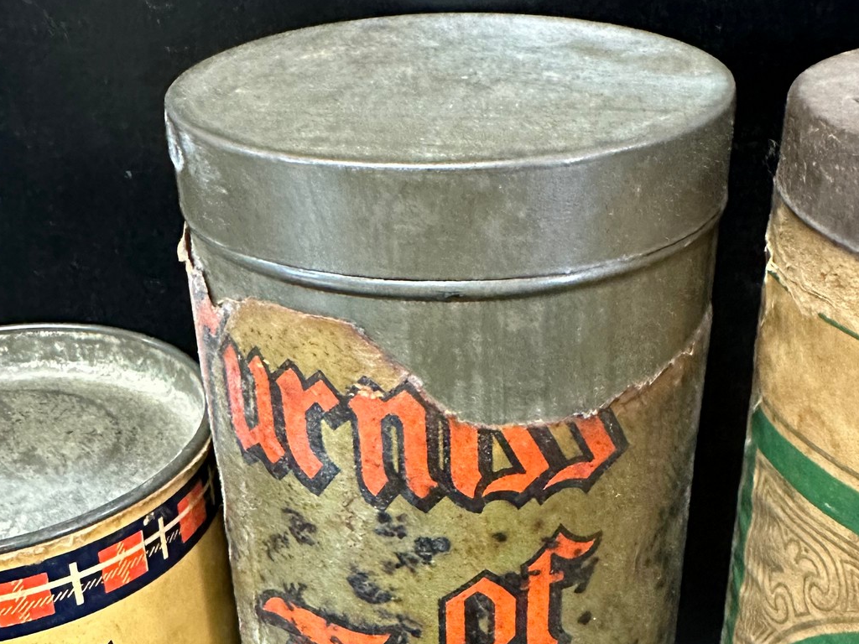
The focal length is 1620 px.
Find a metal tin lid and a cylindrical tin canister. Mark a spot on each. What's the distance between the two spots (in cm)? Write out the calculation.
Metal tin lid: pixel (452, 151), depth ≈ 23.1 cm
Cylindrical tin canister: pixel (455, 530), depth ≈ 25.2 cm
Difference across the image ≈ 5.5 cm
Depth difference = 25.2 - 23.1 = 2.1 cm
Total distance = √(difference across the image² + depth difference²) = √(5.5² + 2.1²) = 5.9 cm
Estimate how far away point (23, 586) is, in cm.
26.6
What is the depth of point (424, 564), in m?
0.255
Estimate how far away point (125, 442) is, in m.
0.302
